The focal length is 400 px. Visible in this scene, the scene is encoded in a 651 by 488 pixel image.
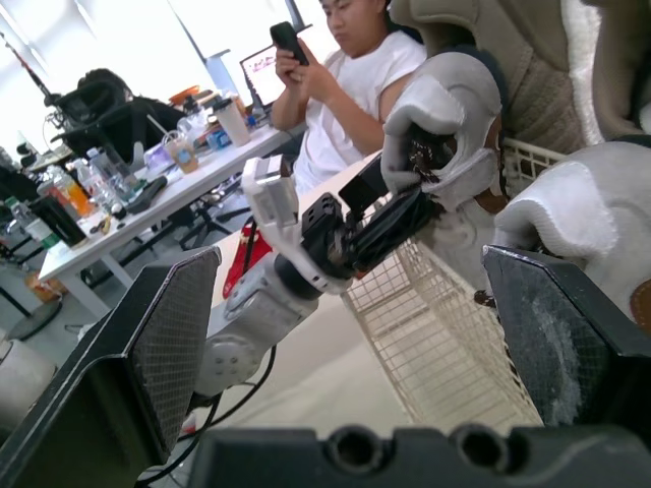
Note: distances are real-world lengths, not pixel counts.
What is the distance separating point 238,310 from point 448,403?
0.188 m

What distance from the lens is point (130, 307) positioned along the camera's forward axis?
0.222ft

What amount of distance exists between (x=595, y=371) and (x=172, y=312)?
0.073 metres

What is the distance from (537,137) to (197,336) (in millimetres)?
227

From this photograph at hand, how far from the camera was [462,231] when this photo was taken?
256 millimetres

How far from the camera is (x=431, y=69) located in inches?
8.35

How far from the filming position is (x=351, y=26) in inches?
42.57

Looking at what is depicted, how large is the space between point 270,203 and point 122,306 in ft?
0.628

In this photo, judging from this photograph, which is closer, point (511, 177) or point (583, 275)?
point (583, 275)

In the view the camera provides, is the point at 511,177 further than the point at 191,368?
Yes

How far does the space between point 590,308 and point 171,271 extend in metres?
0.075

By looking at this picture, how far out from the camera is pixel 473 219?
0.248m

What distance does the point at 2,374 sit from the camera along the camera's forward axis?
0.294 metres

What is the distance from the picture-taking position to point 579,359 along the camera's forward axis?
0.214 ft

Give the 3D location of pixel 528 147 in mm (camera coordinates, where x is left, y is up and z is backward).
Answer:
(-120, 56, -233)

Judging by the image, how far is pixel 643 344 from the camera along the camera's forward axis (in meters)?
0.058

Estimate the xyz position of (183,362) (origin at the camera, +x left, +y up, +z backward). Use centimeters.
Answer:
(2.9, -2.4, -7.9)

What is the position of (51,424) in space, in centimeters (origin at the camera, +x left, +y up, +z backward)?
(3.6, -2.4, -5.1)

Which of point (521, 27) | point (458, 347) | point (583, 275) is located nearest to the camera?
point (583, 275)

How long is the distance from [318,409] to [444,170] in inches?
10.27

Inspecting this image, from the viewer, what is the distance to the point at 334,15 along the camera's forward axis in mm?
1087

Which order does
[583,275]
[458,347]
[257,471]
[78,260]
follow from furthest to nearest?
[78,260], [458,347], [583,275], [257,471]

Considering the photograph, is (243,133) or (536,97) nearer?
(536,97)
